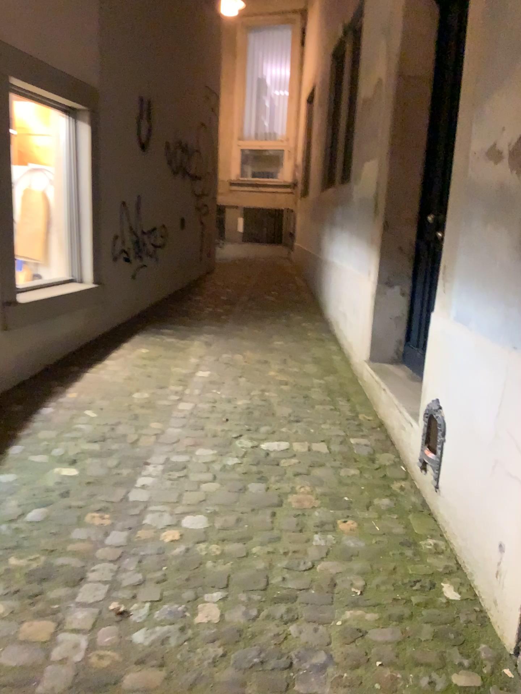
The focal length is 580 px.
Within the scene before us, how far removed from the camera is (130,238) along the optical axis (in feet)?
15.4

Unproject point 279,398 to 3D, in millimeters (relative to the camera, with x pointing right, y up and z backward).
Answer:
(112, -332, -3242)

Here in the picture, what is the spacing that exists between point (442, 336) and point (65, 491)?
1.56m

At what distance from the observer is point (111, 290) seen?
4387 mm

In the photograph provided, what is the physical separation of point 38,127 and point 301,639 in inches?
149

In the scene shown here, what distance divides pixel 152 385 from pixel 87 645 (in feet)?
6.21

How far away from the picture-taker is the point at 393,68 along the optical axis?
315 cm

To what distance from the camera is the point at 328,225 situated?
197 inches

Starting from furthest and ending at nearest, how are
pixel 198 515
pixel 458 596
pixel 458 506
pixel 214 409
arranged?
pixel 214 409 → pixel 198 515 → pixel 458 506 → pixel 458 596

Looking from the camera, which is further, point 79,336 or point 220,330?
point 220,330

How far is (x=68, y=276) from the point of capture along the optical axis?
4117 millimetres

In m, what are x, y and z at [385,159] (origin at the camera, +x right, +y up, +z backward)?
(0.70, 1.00, -3.23)

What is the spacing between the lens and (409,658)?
1.54 m

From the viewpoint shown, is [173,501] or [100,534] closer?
[100,534]

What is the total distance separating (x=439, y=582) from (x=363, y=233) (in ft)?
7.69

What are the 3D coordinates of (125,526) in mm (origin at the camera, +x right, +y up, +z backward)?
(-481, -668, -2068)

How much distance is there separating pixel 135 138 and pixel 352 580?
394cm

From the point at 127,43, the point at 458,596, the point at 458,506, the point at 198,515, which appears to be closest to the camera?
the point at 458,596

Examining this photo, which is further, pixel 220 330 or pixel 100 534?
pixel 220 330

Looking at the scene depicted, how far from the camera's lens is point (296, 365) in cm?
379

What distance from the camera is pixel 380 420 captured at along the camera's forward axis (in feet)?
9.88

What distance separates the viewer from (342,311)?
4.27 meters

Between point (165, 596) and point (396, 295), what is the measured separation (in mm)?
2189
